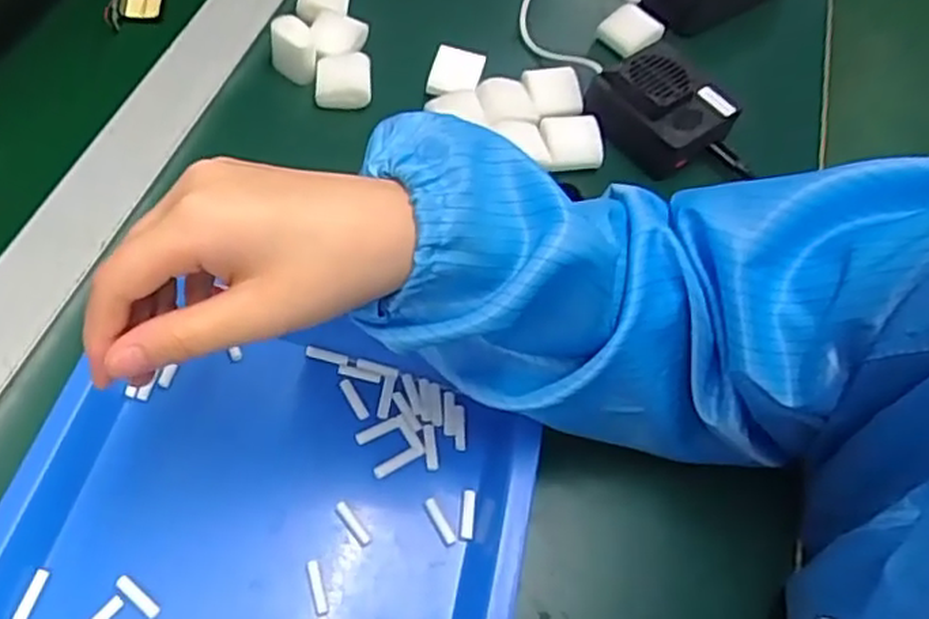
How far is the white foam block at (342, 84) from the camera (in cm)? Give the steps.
Opposite edges: (346, 53), (346, 110)
Real span: about 3.8 cm
Span in the image = 110 - 53 = 57 px
Focal length: about 770 px
Depth = focal length * real span / span in the image = 770 * 3.8 / 57 = 51.3 cm
